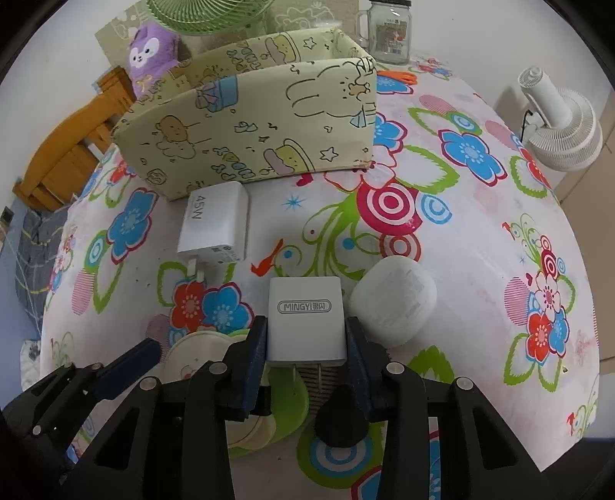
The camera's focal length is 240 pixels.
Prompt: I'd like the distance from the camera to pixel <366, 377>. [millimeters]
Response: ~74 millimeters

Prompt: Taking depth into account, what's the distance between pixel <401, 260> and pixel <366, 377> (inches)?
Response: ~3.1 inches

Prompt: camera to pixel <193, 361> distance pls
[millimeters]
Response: ~118 millimeters

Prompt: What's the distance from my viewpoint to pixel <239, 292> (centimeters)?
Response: ~15.5 centimeters

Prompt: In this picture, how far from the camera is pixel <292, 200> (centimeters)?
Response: ~18.0 centimeters

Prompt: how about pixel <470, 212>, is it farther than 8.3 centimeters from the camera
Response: yep

